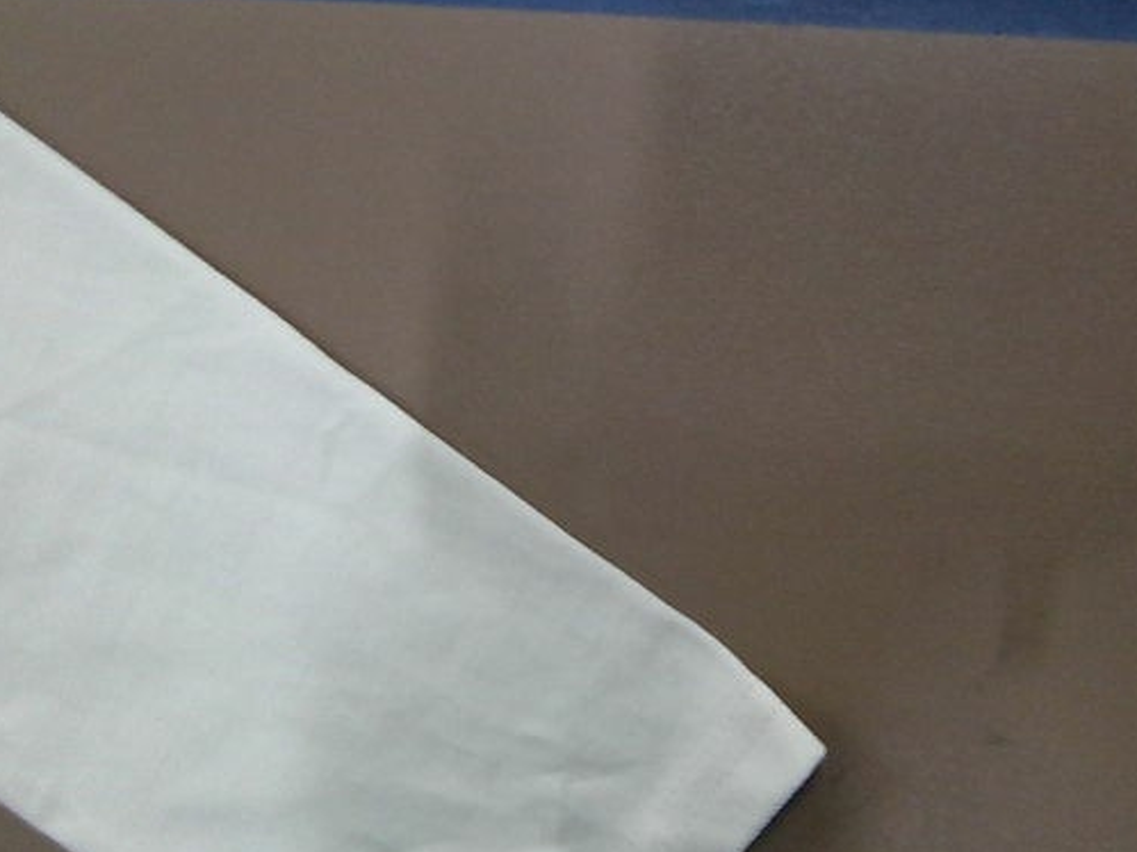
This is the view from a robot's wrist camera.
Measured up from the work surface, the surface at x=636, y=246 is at 0 mm.
